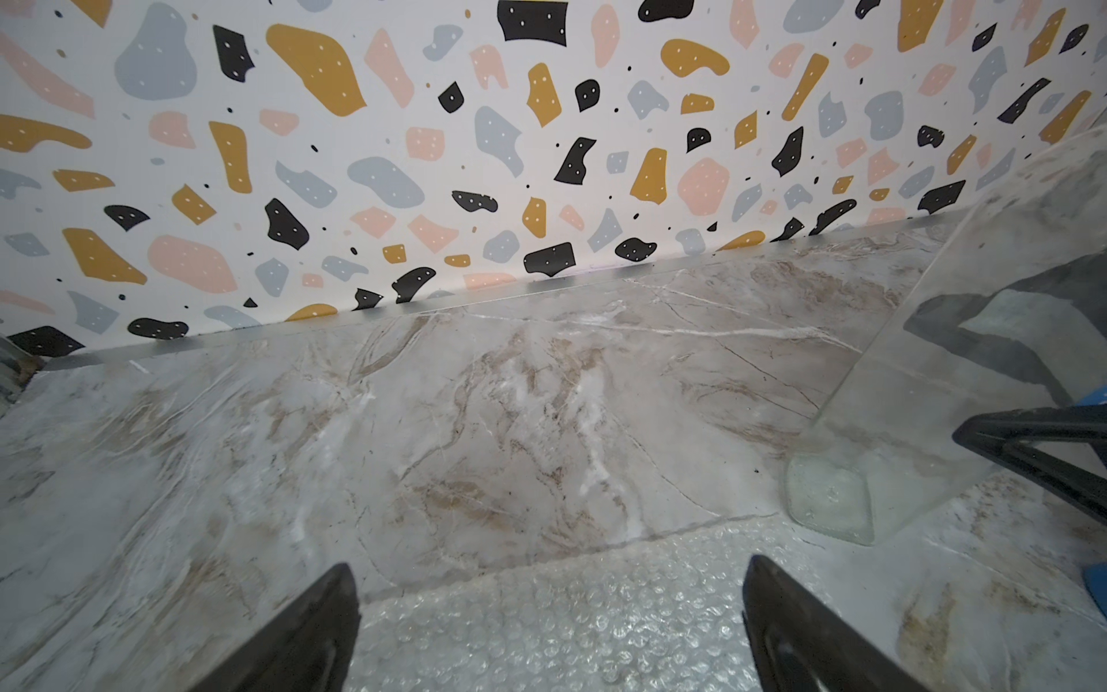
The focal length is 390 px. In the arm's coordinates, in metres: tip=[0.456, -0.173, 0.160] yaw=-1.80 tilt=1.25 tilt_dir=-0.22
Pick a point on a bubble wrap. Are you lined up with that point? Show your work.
Bubble wrap: pixel (628, 618)
Going straight down, the gripper lands at: (556, 678)
Error right in the picture: about 0.040 m
Error up in the picture: about 0.025 m
Picture right, in the arm's axes = (cos(yaw), sin(yaw)) = (cos(-1.80), sin(-1.80)) = (-0.227, -0.974)
Picture up, in the arm's axes = (-sin(yaw), cos(yaw)) = (0.974, -0.227)
Move = error right * picture right + error up * picture up = 0.040 * (-0.227, -0.974) + 0.025 * (0.974, -0.227) = (0.015, -0.045) m
New position = tip + move = (0.456, -0.173) + (0.015, -0.045) = (0.471, -0.218) m
Distance to move = sqrt(0.015^2 + (-0.045)^2) = 0.047 m
Lined up (within 0.02 m)? 0.047 >= 0.02, so no
